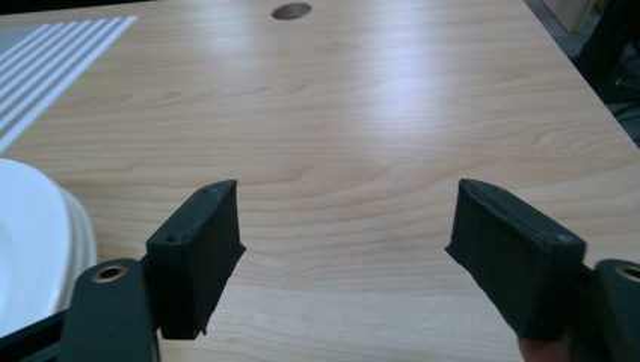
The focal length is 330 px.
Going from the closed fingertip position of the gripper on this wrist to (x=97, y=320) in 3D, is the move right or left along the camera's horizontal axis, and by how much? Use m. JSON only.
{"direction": "left", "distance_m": 0.045}

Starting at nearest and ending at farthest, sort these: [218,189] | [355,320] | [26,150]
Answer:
[218,189] → [355,320] → [26,150]

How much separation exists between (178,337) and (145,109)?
27.0 cm

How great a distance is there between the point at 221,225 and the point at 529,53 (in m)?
0.301

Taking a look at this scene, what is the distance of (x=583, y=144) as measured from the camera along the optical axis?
0.671 ft

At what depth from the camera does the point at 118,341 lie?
4.9cm

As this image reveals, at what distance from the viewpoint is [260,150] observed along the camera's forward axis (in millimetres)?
237

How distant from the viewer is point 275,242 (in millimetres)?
186

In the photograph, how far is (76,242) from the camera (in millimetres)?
143

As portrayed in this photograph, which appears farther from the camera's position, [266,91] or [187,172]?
[266,91]

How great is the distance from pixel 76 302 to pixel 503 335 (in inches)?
6.12

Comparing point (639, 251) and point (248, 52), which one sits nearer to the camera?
point (639, 251)

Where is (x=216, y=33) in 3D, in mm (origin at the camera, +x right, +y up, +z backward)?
(-118, 169, -377)

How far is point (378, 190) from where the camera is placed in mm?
201

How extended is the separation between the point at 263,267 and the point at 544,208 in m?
0.157

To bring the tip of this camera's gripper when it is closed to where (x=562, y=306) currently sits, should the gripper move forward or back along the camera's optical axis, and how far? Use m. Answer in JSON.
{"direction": "back", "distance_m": 0.045}

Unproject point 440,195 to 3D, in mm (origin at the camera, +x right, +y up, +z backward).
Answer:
(71, -9, -193)

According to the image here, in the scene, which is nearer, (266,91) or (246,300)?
(246,300)

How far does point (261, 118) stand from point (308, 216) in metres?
0.106

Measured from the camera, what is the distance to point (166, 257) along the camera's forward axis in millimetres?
67

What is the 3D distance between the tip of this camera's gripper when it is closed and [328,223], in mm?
79

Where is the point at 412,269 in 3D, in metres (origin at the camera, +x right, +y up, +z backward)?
(0.047, -0.045, -0.166)

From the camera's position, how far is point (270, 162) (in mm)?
228

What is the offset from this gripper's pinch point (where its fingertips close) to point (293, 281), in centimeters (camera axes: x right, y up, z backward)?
(-2.2, -4.5, -5.7)

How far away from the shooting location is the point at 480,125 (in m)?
0.225

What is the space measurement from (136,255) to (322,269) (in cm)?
11.0

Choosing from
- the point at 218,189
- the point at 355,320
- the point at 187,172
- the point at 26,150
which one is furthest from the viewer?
the point at 26,150
